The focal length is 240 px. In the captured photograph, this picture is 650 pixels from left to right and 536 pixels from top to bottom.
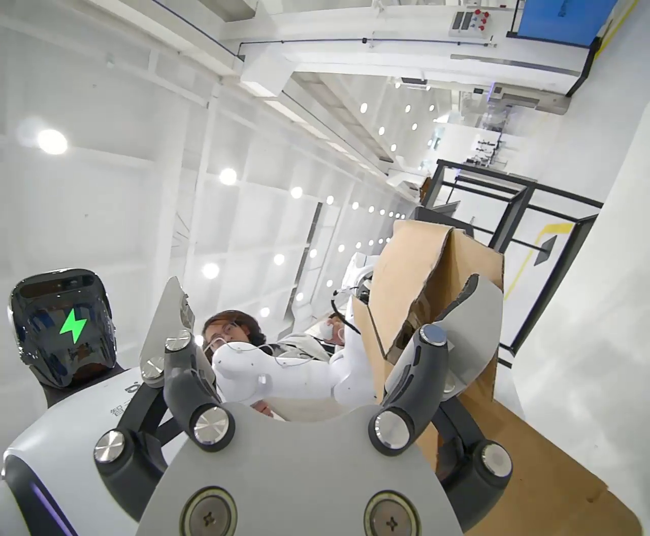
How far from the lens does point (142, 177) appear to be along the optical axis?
2889 millimetres

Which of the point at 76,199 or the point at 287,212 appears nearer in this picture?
the point at 76,199

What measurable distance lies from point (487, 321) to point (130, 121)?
3691 mm

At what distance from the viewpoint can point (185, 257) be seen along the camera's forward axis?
11.543 feet

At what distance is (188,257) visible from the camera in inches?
139.03

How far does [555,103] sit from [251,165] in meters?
4.280

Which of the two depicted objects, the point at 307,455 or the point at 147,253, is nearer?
the point at 307,455

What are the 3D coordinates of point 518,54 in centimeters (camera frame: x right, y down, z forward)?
(216.0, -219.7, 230.5)

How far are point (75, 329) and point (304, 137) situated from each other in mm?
4633

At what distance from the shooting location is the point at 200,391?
7.1 centimetres

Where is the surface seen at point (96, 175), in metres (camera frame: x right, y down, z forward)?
(-2.389, -0.939, 2.562)

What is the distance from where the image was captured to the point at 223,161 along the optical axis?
3.496m

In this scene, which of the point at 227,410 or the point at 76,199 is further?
the point at 76,199

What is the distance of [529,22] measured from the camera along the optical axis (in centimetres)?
222.6

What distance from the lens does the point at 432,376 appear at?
72 millimetres

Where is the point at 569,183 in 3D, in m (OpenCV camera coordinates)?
(2.238, -0.686, 1.962)

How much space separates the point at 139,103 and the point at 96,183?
1025 millimetres

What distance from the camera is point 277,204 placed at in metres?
4.413

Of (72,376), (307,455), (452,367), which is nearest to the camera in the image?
(307,455)

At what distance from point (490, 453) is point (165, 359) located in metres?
0.108

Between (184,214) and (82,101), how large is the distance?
1.547 m

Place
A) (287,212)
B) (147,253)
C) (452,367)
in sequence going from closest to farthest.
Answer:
(452,367) < (147,253) < (287,212)

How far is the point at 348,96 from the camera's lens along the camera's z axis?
3952mm
